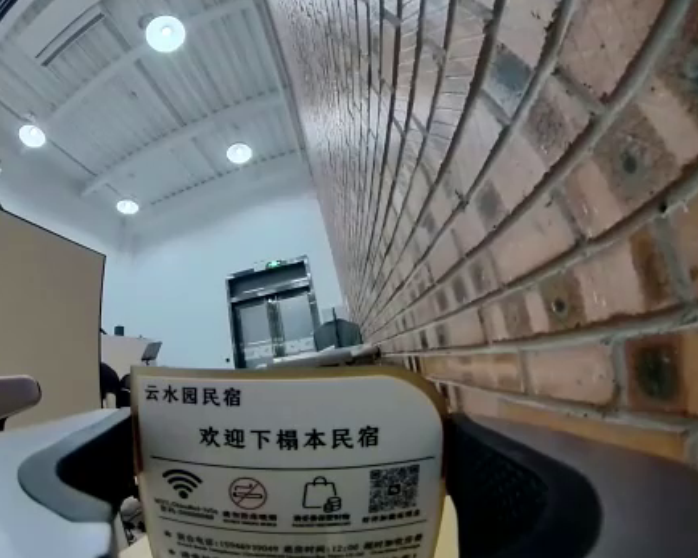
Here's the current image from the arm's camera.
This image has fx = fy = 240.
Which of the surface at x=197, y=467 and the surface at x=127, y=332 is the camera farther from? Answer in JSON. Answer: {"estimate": "surface at x=127, y=332"}
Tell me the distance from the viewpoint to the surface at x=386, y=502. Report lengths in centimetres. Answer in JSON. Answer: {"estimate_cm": 6.3}
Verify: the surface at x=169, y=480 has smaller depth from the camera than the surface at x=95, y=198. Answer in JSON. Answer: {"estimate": true}
